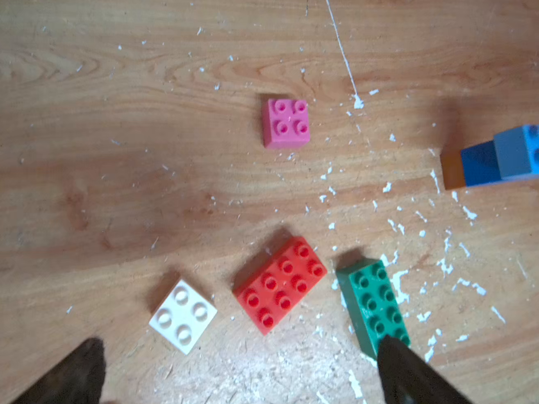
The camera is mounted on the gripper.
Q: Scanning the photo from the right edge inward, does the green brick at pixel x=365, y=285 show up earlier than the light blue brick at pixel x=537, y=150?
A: No.
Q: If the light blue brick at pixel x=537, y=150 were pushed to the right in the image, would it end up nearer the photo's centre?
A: No.
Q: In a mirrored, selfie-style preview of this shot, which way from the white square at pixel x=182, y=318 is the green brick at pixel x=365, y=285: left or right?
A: Left.
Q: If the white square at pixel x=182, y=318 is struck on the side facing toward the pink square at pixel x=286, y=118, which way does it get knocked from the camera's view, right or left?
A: Left.
